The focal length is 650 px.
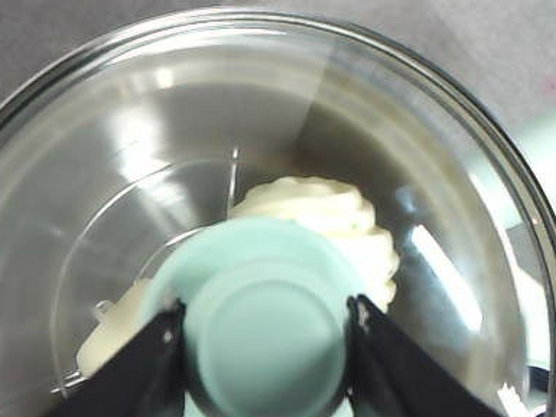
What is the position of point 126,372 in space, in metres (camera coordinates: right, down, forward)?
(-0.022, 0.023, 0.095)

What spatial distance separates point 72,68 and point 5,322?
6.4 centimetres

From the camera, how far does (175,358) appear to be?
4.25 inches

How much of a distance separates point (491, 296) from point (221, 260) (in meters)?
0.078

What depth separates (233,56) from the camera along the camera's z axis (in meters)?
0.165

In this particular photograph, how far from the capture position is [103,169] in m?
0.172

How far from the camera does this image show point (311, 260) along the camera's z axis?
0.382 feet

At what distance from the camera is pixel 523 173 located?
0.158 meters

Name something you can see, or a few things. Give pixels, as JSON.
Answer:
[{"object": "pleated dome", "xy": [322, 221]}]

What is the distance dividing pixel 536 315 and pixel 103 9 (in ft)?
0.815

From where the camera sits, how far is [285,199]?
0.188 m

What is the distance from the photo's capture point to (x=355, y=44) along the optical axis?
16.4cm

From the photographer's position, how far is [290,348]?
0.108 metres

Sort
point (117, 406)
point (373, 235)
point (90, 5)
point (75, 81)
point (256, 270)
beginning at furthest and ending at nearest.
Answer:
point (90, 5), point (373, 235), point (75, 81), point (256, 270), point (117, 406)

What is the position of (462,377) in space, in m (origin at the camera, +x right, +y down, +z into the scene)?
(0.046, 0.041, 0.166)

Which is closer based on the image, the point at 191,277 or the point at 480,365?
the point at 191,277

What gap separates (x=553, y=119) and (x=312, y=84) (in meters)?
0.095

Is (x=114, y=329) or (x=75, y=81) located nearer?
(x=75, y=81)
